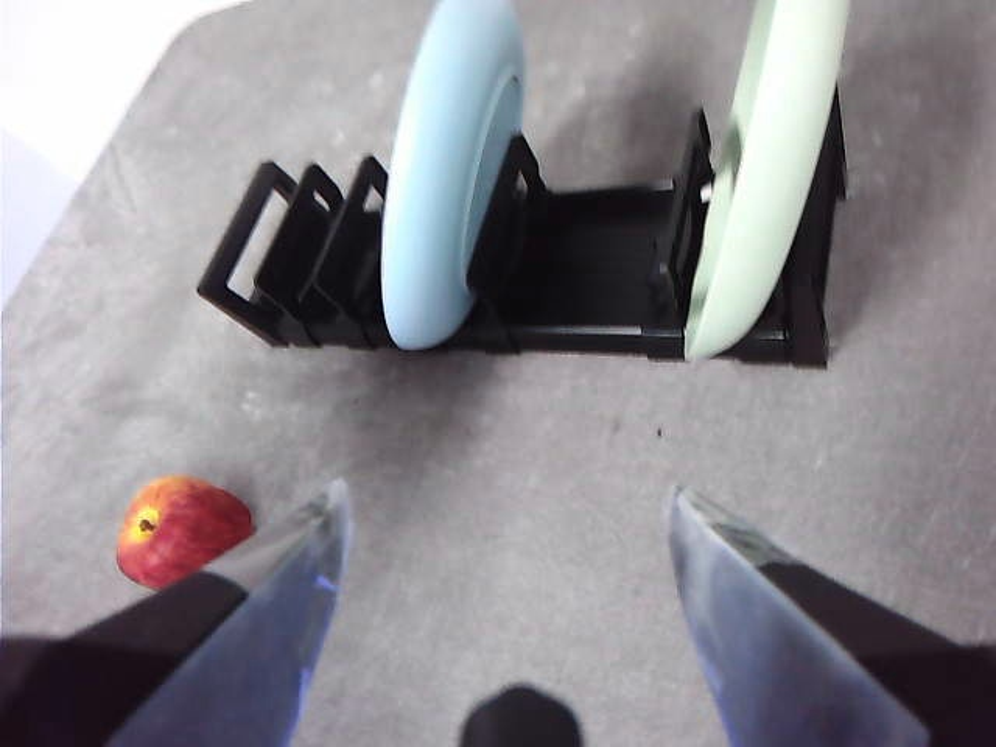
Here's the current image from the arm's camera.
Query: Forward distance along the gripper's pointing direction, fingertips to the rack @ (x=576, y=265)?
A: 8.6 cm B: 4.4 cm C: 32.4 cm D: 16.7 cm
Result: C
Query: how far is the apple in front of gripper along the direction its pointing
A: 23.5 cm B: 12.3 cm
Result: A
Query: To get my fingers lined up with the rack, which way and how far do I move sideways?
A: right by 4.3 cm B: left by 4.3 cm
Result: A
Query: Gripper-to-apple alignment offset, please.
A: left by 19.1 cm and down by 16.1 cm B: left by 19.1 cm and up by 16.1 cm C: right by 19.1 cm and down by 16.1 cm D: right by 19.1 cm and up by 16.1 cm
Result: A
